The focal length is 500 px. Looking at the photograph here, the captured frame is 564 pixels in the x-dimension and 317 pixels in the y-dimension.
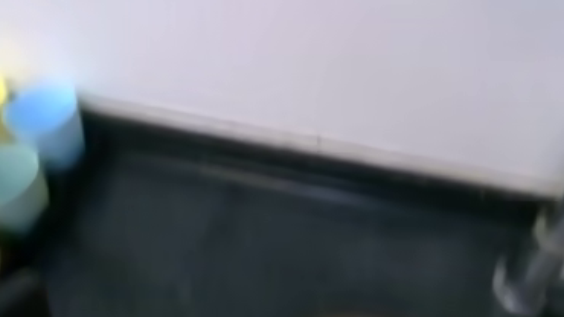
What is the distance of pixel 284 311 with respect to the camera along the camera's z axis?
46.6 centimetres

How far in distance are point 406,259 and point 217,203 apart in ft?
0.683

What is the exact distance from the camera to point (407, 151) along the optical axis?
20.38 inches

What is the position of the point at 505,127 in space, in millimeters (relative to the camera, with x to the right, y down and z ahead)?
(211, -30, 465)

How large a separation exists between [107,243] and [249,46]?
9.73 inches

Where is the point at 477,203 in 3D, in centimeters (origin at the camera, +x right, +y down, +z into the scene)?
(20.7, 4.7, 52.6)

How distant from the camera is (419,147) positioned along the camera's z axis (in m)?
0.508

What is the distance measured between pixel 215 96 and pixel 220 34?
0.262ft

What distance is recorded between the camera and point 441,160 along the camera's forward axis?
51.5cm

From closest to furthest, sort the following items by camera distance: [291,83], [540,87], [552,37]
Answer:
[552,37] → [540,87] → [291,83]

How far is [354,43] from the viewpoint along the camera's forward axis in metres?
0.441

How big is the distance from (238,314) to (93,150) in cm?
25.6

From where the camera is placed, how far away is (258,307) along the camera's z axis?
0.470 m

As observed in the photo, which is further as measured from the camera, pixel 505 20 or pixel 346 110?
pixel 346 110

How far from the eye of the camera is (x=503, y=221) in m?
0.530

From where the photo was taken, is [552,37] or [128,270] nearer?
[552,37]

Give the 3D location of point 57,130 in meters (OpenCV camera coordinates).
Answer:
(-0.232, -0.029, 0.517)

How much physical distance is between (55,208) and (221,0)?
0.878 ft

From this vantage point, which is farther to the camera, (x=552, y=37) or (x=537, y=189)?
(x=537, y=189)

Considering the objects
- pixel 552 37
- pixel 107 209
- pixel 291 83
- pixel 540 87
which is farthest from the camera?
pixel 107 209

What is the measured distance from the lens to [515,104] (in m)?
0.445

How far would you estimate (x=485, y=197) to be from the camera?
517 millimetres

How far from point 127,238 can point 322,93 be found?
250 millimetres
